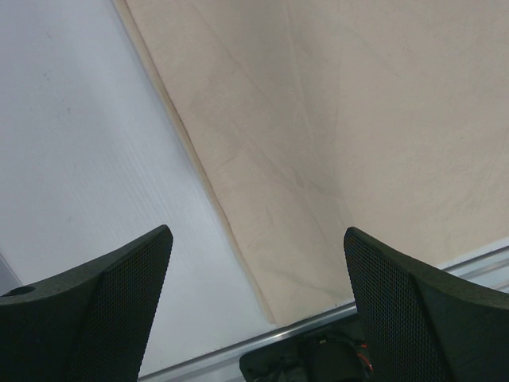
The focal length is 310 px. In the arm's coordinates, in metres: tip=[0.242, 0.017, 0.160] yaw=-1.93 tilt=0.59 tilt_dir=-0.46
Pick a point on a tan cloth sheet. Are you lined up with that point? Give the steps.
Tan cloth sheet: at (332, 115)
Spot straight below the gripper: (248, 172)
Offset right in the image ~ 0.077 m
Offset up in the image ~ 0.053 m
Image right, in the arm's axes = (cos(yaw), sin(yaw)) = (cos(-1.93), sin(-1.93)) = (-0.352, -0.936)
Image up, in the arm's axes = (-sin(yaw), cos(yaw)) = (0.936, -0.352)
Move = offset right * image right + offset up * image up = 0.077 * (-0.352, -0.936) + 0.053 * (0.936, -0.352) = (0.023, -0.091) m
Goal = tip + move = (0.242, 0.017) + (0.023, -0.091) = (0.265, -0.074) m
Distance to move = sqrt(0.023**2 + (-0.091)**2) = 0.094 m
Lined up (within 0.02 m)? 0.094 >= 0.02, so no
